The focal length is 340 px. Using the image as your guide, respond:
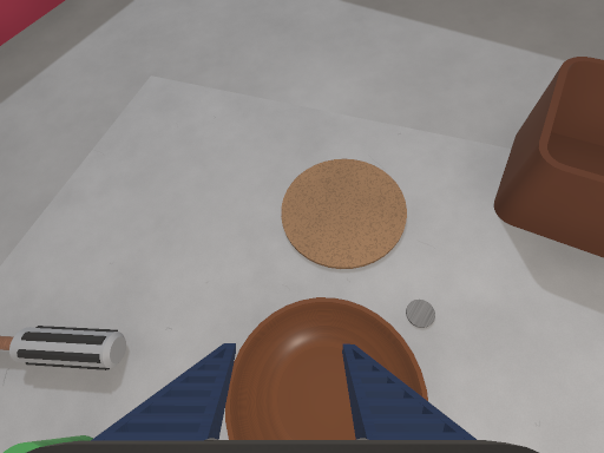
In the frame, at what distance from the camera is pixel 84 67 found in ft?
1.37

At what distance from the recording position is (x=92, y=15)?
468 mm

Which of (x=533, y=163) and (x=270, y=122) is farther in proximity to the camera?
(x=270, y=122)

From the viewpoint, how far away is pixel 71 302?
0.27 metres

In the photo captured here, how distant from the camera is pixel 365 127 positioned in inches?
12.87

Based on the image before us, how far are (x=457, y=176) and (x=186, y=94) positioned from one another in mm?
288

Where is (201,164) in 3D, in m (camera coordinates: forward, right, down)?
(0.326, -0.096, -0.059)

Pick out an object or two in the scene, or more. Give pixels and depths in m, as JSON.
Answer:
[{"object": "coin", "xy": [420, 313], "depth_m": 0.242}, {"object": "bowl", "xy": [309, 372], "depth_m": 0.229}, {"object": "screwdriver", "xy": [66, 347], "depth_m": 0.232}, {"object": "coaster", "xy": [343, 214], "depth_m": 0.282}]

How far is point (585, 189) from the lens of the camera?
0.683 feet

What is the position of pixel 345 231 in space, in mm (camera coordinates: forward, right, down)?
(274, 34, 4)

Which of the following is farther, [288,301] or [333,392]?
[288,301]

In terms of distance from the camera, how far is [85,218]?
0.31 meters

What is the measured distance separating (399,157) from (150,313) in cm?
24.5

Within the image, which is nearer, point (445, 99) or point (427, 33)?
point (445, 99)

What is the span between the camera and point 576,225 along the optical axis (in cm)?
23.6

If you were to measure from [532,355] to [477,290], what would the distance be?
0.167 feet

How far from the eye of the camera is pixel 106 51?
428 millimetres

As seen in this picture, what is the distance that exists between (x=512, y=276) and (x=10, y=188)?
457 mm
